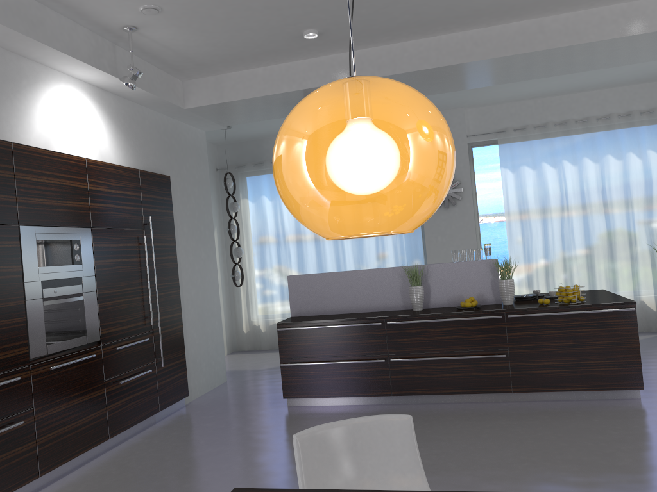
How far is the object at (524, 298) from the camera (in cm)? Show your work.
Endpoints: (514, 299), (537, 298)
Real size ≈ 23.7 cm
Size in pixels = √((537 - 514)² + (299 - 298)²) = 23 px
Focal length ≈ 570 px
Depth = focal length × real size / size in pixels = 570 × 23.7 / 23 = 587.3 cm
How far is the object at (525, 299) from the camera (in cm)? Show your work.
Endpoints: (514, 299), (538, 298)
Real size ≈ 24.4 cm
Size in pixels = √((538 - 514)² + (299 - 298)²) = 24 px
Depth = focal length × real size / size in pixels = 570 × 24.4 / 24 = 579.5 cm
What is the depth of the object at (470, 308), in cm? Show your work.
Endpoints: (456, 308), (480, 308)
Real size ≈ 23.0 cm
Size in pixels = 480 - 456 = 24 px
Depth = focal length × real size / size in pixels = 570 × 23.0 / 24 = 546.2 cm
